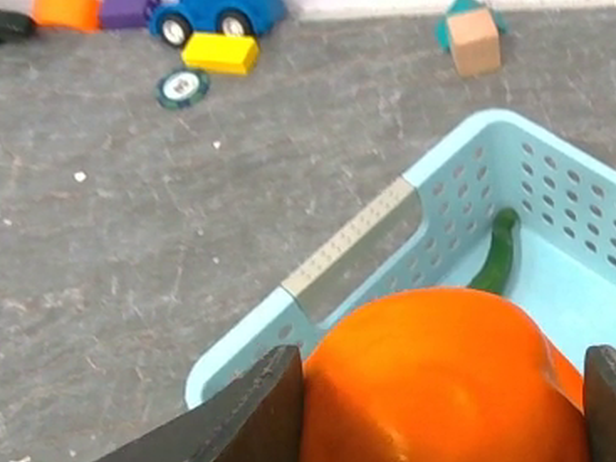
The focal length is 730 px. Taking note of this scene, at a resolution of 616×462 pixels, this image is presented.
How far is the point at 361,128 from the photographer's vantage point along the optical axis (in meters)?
0.501

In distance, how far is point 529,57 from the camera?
0.497 meters

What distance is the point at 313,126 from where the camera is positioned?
0.513 m

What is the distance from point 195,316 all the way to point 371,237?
14.8cm

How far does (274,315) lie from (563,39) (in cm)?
30.9

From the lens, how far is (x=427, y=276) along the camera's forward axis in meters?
0.398

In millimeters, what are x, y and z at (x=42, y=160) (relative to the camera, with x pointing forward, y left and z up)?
(565, 183, 48)

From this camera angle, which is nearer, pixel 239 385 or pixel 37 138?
pixel 239 385

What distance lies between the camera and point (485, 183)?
1.274ft

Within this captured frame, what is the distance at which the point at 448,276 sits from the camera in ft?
1.343

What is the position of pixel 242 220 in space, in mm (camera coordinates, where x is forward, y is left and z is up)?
(483, 39, 6)

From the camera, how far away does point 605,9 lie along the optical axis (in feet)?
1.655

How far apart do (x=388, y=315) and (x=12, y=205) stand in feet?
1.506

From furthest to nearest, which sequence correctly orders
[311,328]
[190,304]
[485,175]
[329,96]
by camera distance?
[329,96]
[190,304]
[485,175]
[311,328]

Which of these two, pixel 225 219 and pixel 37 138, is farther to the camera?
pixel 37 138

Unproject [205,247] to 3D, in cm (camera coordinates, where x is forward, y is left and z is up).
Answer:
(47.8, 6.1, -1.1)

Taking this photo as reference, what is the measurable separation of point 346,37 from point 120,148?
0.596ft

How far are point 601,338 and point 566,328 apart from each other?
20mm

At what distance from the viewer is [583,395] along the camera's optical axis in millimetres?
133

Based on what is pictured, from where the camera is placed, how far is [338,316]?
0.364m

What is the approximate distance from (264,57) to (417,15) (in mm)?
119

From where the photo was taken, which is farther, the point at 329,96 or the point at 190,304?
the point at 329,96

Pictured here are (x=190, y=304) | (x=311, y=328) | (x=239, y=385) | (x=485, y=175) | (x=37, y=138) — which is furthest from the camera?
(x=37, y=138)
